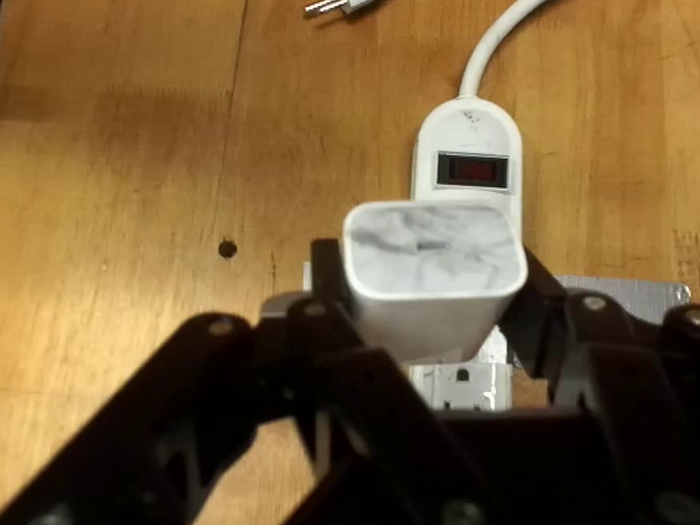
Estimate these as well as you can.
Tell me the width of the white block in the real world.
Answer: about 1.7 inches
